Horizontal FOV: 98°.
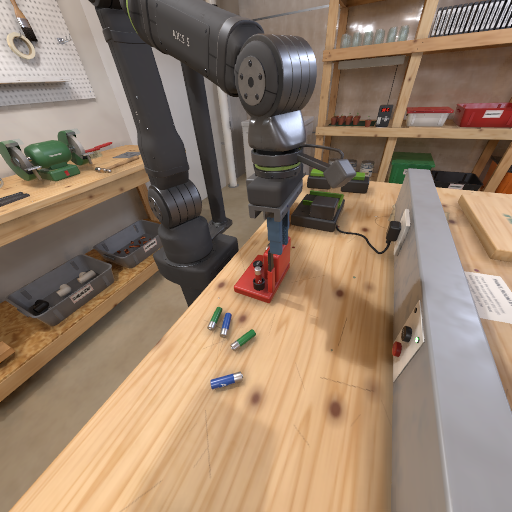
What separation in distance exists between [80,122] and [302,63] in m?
2.125

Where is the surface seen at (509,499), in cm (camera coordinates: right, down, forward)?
(18.0, 17.3, 15.7)

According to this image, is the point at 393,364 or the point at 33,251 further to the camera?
the point at 33,251

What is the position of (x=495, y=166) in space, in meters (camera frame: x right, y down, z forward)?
(2.668, -0.997, 2.469)

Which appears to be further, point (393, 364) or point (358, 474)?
point (393, 364)

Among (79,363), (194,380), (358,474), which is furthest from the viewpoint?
(79,363)

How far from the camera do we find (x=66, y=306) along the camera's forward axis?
1.311 meters

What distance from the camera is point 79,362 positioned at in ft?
4.409

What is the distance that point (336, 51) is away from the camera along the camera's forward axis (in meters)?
2.241

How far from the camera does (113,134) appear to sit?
187.6 cm

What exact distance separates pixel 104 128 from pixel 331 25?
7.725 ft

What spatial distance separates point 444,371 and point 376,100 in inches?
141.23

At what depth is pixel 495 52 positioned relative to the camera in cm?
221.0

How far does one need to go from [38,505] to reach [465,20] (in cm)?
341.5

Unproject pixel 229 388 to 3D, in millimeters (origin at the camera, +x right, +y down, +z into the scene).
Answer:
(-41, 207, 346)

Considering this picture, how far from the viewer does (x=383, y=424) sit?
0.982 feet

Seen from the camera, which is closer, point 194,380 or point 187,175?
point 194,380

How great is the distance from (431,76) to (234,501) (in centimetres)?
377.6

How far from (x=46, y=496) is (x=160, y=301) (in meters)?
1.508

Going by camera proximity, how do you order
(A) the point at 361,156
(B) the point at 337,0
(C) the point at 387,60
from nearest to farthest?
(B) the point at 337,0 → (C) the point at 387,60 → (A) the point at 361,156

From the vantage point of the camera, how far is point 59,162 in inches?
49.06

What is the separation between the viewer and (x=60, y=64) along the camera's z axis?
1.465 metres

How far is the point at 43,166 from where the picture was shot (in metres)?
1.196
